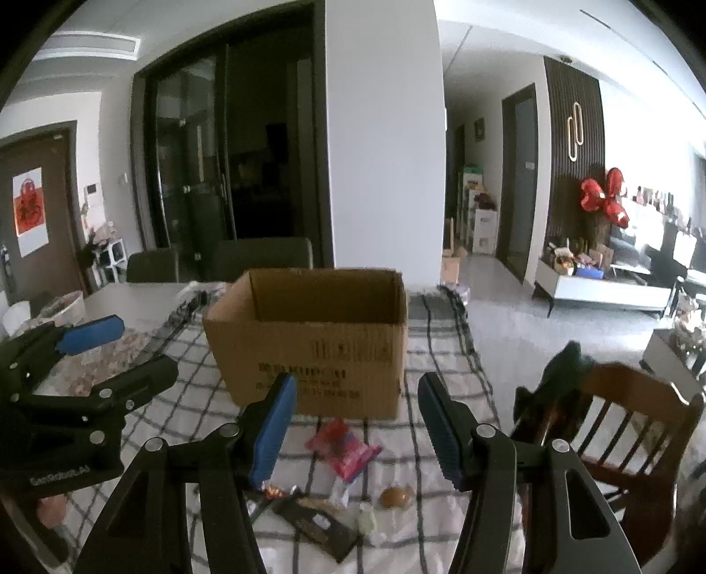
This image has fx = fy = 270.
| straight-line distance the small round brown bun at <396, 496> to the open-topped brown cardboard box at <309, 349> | 18 cm |
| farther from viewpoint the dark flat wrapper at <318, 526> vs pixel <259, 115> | pixel <259, 115> |
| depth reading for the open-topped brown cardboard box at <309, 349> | 28 cm |
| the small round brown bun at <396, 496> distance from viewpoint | 22 cm |
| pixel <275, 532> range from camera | 19 cm |
